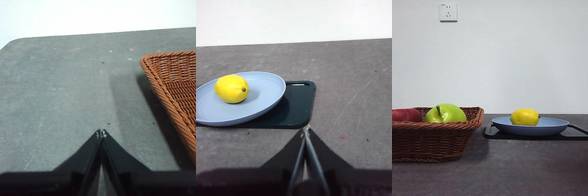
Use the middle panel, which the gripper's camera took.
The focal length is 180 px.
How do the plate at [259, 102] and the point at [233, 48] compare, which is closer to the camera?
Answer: The plate at [259, 102] is closer.
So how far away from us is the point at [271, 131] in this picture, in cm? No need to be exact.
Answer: The camera is 32 centimeters from the point at [271, 131].
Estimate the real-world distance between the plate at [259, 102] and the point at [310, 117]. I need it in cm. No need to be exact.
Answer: About 11 centimeters apart.
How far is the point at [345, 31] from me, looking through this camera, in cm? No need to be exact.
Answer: Close to 69 centimeters.
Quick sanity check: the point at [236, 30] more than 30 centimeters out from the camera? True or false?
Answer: True.
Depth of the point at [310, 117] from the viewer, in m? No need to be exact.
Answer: 0.33 meters or so.
